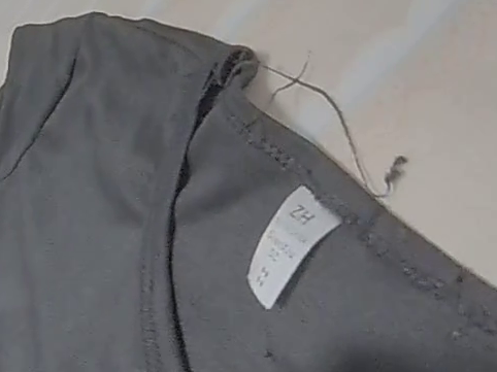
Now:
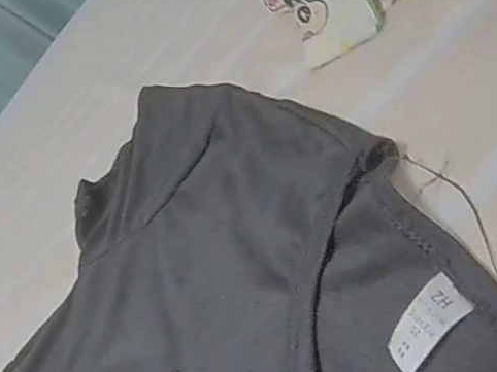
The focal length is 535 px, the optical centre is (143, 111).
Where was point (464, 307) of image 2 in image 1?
[328, 222]
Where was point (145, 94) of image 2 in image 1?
[18, 34]
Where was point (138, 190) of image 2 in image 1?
[7, 134]
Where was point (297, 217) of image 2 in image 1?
[152, 144]
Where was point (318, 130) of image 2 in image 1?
[174, 47]
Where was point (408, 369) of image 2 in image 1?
[268, 299]
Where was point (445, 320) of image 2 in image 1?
[307, 239]
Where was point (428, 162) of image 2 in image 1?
[287, 68]
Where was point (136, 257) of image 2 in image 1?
[2, 204]
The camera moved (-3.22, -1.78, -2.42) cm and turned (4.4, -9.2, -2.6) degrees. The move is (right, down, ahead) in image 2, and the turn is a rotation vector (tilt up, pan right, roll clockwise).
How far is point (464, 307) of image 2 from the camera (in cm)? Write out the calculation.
Match in image 1: (328, 222)
Lens distortion: too large to triangulate
Depth by eye ≈ 14.5 cm
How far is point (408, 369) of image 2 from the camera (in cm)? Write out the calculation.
Match in image 1: (268, 299)
Lens distortion: too large to triangulate
Depth by eye ≈ 15.0 cm
